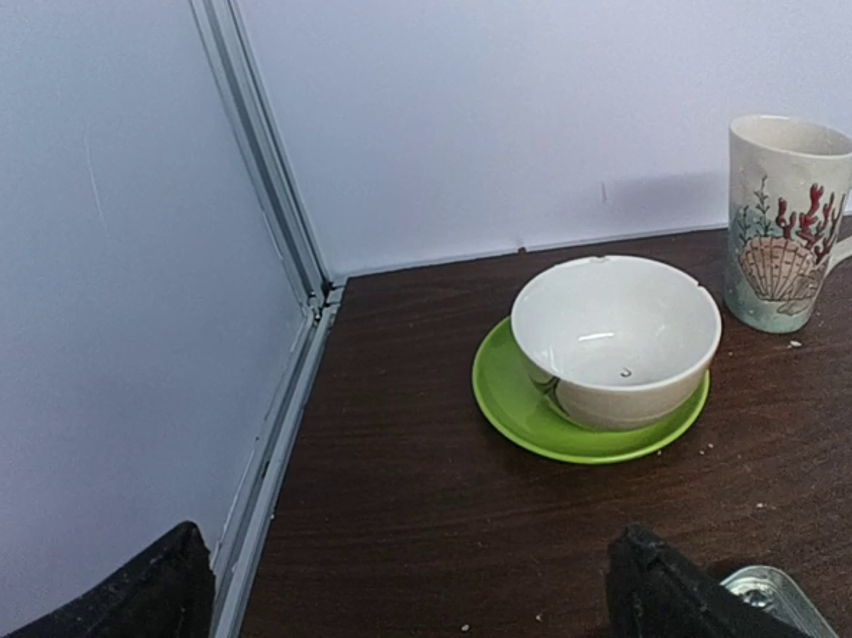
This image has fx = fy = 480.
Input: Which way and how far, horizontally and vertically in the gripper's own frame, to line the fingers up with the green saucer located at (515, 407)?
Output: right 0.064 metres; down 0.084 metres
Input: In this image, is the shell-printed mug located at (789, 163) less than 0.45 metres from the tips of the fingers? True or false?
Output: true
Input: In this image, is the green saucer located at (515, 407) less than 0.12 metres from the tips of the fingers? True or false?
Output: false
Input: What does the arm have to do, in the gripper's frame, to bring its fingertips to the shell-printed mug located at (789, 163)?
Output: right 0.221 metres; up 0.076 metres; forward 0.166 metres
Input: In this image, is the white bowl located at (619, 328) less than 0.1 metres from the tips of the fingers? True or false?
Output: false
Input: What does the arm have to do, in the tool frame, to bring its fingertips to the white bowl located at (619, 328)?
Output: right 0.136 metres; down 0.045 metres; forward 0.198 metres
